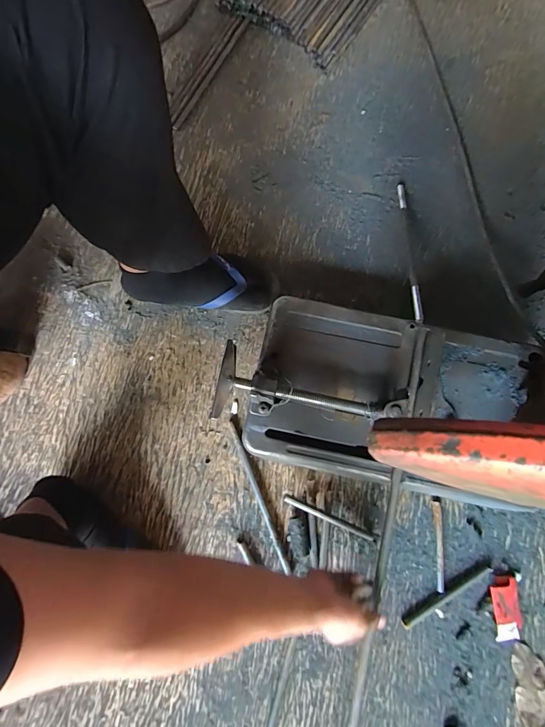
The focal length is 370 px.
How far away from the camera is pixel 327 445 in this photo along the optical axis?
0.544 metres

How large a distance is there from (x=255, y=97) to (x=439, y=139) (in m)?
0.379

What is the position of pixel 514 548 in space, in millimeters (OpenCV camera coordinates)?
(377, 288, 577)

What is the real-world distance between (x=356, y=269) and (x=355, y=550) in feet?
1.560

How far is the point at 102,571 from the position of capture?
0.276 meters

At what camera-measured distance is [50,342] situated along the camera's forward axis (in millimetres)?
646

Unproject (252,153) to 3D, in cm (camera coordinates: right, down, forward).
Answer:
(-4.0, -41.8, 73.5)

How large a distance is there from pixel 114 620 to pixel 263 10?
3.399 feet

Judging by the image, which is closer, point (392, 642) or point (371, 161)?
point (392, 642)

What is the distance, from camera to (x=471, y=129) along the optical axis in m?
0.727

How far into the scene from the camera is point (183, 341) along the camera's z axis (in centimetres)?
64.8

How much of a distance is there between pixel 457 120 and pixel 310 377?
613 mm

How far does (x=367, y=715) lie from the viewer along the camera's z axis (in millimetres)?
526

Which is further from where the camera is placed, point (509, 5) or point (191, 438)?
point (509, 5)

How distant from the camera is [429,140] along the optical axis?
28.53 inches

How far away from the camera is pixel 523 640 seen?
0.547m

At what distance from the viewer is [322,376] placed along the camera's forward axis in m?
0.562

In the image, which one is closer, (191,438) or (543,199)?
(191,438)

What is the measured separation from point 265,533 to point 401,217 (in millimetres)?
615

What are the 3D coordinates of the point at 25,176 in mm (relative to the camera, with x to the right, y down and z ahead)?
(-233, -175, 348)

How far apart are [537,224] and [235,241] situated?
1.847 feet

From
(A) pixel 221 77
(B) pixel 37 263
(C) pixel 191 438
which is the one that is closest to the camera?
(C) pixel 191 438

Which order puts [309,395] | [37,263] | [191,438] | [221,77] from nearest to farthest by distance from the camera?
[309,395] < [191,438] < [37,263] < [221,77]
